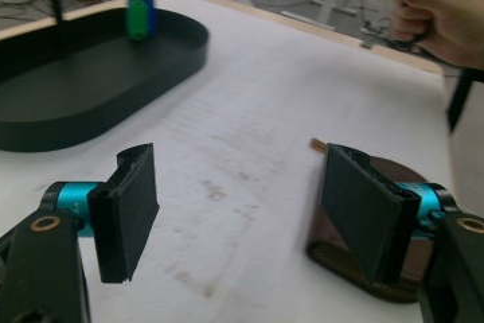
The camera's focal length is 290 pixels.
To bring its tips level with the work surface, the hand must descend 3.5 in.
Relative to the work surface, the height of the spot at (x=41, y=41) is 0.8 in.
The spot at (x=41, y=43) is 0.7 in above the work surface.
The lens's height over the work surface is 6.7 in.
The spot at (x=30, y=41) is 0.9 in above the work surface.
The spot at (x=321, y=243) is 0.9 in above the work surface.
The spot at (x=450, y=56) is 2.2 in above the work surface.
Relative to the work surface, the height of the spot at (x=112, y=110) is 0.7 in.
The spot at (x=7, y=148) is 0.0 in above the work surface.
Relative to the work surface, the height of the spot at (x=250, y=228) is 0.0 in.
